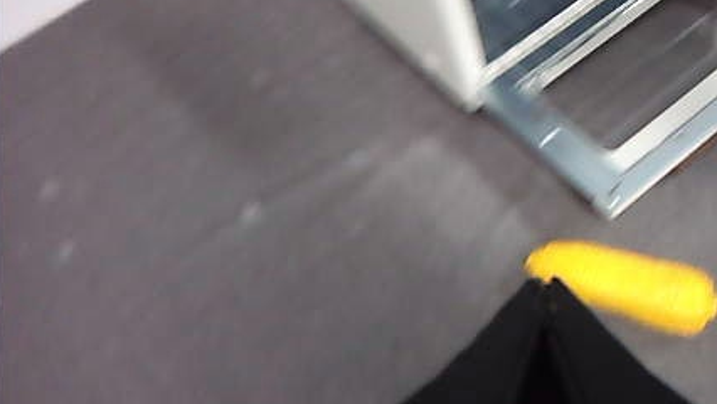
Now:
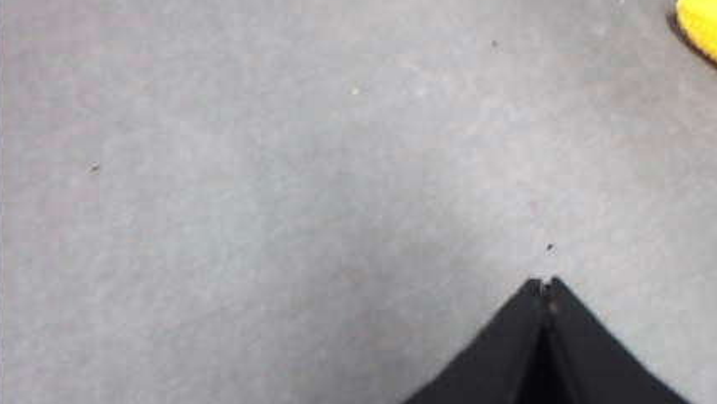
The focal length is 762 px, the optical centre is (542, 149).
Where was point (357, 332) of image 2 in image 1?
out of view
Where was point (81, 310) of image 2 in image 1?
out of view
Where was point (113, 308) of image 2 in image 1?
out of view
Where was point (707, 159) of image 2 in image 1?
hidden
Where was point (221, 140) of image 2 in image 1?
out of view
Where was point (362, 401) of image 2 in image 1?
out of view
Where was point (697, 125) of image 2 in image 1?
hidden
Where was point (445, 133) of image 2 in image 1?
out of view
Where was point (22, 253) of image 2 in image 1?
out of view
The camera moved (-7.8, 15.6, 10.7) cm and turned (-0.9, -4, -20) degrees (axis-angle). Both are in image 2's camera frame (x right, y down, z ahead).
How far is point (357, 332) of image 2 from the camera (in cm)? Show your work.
In image 1: out of view, so can't triangulate
Depth ~ 34.9 cm
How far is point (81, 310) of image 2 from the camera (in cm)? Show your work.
In image 1: out of view, so can't triangulate
Depth ~ 34.7 cm
